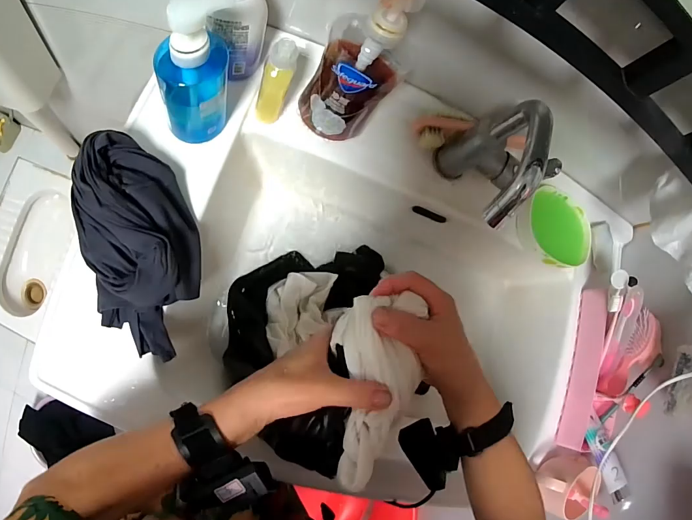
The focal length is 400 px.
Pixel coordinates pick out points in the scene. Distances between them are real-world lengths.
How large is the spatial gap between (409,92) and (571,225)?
32.7 cm

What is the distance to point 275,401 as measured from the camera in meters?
0.288

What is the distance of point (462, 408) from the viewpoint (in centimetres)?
33.4

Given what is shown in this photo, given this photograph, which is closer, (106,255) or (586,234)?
(106,255)

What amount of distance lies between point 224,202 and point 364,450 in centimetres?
32.1

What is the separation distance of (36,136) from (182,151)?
1.191m

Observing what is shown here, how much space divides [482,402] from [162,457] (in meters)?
0.271

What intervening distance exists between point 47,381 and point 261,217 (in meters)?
0.360

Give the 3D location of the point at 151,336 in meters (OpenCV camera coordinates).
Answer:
(-0.192, 0.079, 0.363)

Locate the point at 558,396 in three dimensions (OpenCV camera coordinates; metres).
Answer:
(0.334, 0.208, 0.532)

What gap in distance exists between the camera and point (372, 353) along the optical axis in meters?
0.316

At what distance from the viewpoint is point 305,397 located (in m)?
0.293

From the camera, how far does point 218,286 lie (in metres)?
0.511

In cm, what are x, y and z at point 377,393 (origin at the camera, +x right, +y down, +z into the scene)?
(2.6, 10.3, 29.9)

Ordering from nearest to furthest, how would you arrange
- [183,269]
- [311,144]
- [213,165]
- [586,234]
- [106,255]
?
[106,255], [183,269], [213,165], [311,144], [586,234]

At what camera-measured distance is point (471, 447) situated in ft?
1.070

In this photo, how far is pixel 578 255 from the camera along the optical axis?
56.6 cm

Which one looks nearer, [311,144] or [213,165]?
[213,165]

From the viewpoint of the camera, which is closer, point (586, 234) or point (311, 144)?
point (311, 144)

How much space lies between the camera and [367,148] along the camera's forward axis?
1.576ft

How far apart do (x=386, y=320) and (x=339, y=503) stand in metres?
0.919

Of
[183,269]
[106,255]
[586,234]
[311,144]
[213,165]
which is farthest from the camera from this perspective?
[586,234]

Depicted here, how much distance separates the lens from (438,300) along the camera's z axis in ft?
1.152
